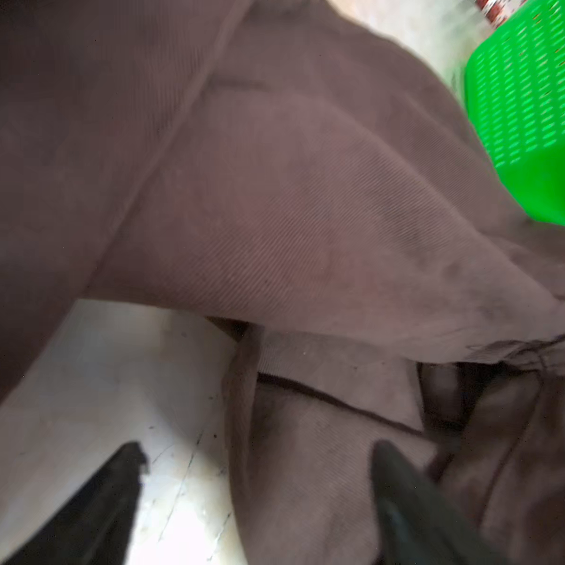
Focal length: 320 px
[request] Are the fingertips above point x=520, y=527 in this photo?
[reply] Yep.
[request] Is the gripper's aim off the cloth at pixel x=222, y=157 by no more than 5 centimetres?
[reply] Nope.
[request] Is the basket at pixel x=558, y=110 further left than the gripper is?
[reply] Nope.
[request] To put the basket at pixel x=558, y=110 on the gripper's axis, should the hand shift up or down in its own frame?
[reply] up
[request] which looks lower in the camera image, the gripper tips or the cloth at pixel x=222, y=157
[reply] The gripper tips.
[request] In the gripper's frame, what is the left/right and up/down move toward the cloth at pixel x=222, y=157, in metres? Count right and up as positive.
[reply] [-0.010, 0.075]
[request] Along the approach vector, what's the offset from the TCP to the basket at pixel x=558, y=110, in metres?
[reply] 0.212
